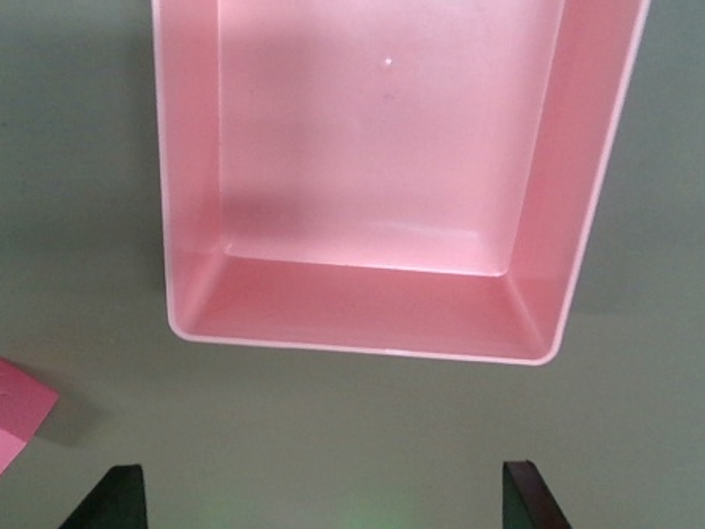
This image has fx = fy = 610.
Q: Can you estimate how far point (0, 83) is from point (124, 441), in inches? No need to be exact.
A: Straight line: 12 inches.
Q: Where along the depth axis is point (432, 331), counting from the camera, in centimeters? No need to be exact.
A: Around 40 centimeters.
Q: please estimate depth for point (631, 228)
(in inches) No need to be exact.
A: Approximately 18 inches.
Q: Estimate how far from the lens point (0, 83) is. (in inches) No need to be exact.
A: It's about 16 inches away.
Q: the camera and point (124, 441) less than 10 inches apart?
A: no
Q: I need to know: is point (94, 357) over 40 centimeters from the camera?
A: yes
